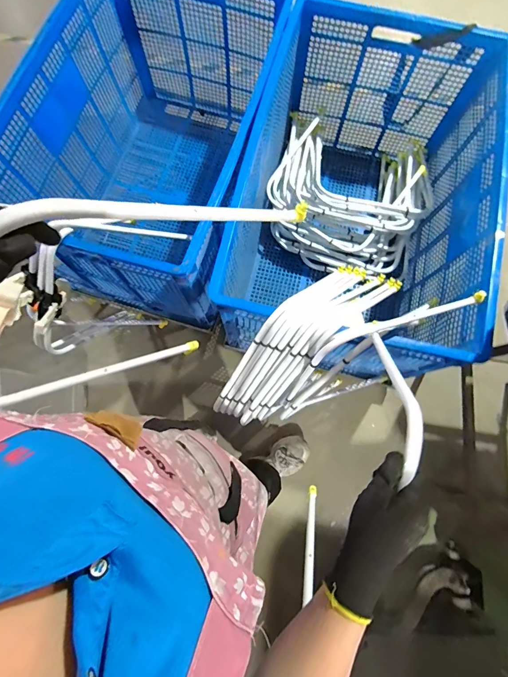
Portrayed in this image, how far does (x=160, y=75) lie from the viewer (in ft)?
5.056

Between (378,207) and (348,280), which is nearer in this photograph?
(348,280)

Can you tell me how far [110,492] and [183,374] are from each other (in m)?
1.259

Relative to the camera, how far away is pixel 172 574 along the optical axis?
0.687 feet

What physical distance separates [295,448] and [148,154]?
1.496 meters

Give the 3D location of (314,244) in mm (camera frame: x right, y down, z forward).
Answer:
(238, -372, 1323)

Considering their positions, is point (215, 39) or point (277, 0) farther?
point (215, 39)

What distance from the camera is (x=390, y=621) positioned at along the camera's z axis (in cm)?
118.6

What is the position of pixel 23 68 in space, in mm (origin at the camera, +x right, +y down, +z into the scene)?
(-674, -789, 988)

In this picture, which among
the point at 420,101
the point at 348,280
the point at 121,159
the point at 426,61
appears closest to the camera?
the point at 348,280

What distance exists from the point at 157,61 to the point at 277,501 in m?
1.990

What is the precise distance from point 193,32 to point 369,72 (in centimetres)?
72.0

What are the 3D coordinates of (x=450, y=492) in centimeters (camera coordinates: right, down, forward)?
(78.5, 61.6, 134.6)

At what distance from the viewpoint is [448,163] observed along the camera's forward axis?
1246 mm

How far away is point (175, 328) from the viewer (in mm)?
1465

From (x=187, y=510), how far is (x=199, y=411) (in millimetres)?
1235

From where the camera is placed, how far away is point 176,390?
1.429 m

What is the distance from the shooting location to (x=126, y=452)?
0.271 metres

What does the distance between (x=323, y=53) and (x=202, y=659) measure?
1.579m

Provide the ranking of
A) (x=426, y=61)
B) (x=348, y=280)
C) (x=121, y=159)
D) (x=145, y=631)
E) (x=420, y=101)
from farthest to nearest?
(x=121, y=159) → (x=420, y=101) → (x=426, y=61) → (x=348, y=280) → (x=145, y=631)

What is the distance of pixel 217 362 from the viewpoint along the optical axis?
1.462 m

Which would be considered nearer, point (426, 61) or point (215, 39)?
point (426, 61)

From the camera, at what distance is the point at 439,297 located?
1.093m
